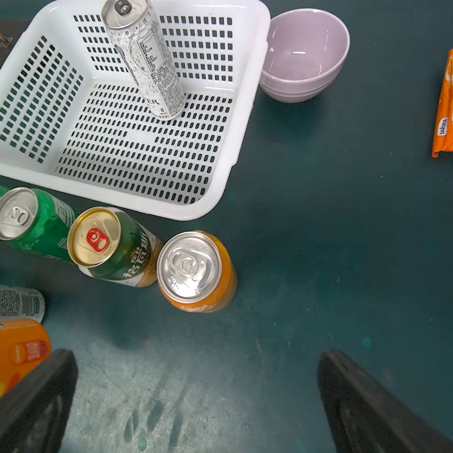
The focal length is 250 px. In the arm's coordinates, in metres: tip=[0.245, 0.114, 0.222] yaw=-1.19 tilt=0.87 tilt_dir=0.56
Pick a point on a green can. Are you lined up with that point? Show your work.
Green can: at (31, 219)
Going straight down, the gripper lands at: (229, 344)
Gap right in the picture: about -0.189 m
Gap up in the picture: about 0.109 m
Picture right, in the arm's axes = (cos(yaw), sin(yaw)) = (cos(-1.19), sin(-1.19)) = (0.372, -0.928)
Picture up, in the arm's axes = (-sin(yaw), cos(yaw)) = (0.928, 0.372)
Move = gap right * picture right + gap up * picture up = -0.189 * (0.372, -0.928) + 0.109 * (0.928, 0.372) = (0.031, 0.216) m
New position = tip + move = (0.245, 0.114) + (0.031, 0.216) = (0.276, 0.330) m
Length of the move = sqrt(0.031^2 + 0.216^2) = 0.218 m
Lined up (within 0.02 m)? 0.218 >= 0.02, so no
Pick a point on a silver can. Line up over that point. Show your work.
Silver can: at (130, 16)
Going straight down, the gripper lands at: (229, 344)
Gap right in the picture: about -0.082 m
Gap up in the picture: about 0.299 m
Picture right, in the arm's axes = (cos(yaw), sin(yaw)) = (cos(-1.19), sin(-1.19)) = (0.372, -0.928)
Picture up, in the arm's axes = (-sin(yaw), cos(yaw)) = (0.928, 0.372)
Move = gap right * picture right + gap up * picture up = -0.082 * (0.372, -0.928) + 0.299 * (0.928, 0.372) = (0.247, 0.187) m
New position = tip + move = (0.245, 0.114) + (0.247, 0.187) = (0.492, 0.301) m
Length of the move = sqrt(0.247^2 + 0.187^2) = 0.310 m
Lined up before the move (within 0.02 m)? 0.310 >= 0.02, so no
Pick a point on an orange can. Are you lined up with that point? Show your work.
Orange can: at (195, 269)
Going straight down, the gripper lands at: (229, 344)
Gap right in the picture: about -0.018 m
Gap up in the picture: about 0.056 m
Picture right, in the arm's axes = (cos(yaw), sin(yaw)) = (cos(-1.19), sin(-1.19)) = (0.372, -0.928)
Picture up, in the arm's axes = (-sin(yaw), cos(yaw)) = (0.928, 0.372)
Move = gap right * picture right + gap up * picture up = -0.018 * (0.372, -0.928) + 0.056 * (0.928, 0.372) = (0.045, 0.038) m
New position = tip + move = (0.245, 0.114) + (0.045, 0.038) = (0.290, 0.152) m
Length of the move = sqrt(0.045^2 + 0.038^2) = 0.059 m
Lined up (within 0.02 m)? 0.059 >= 0.02, so no
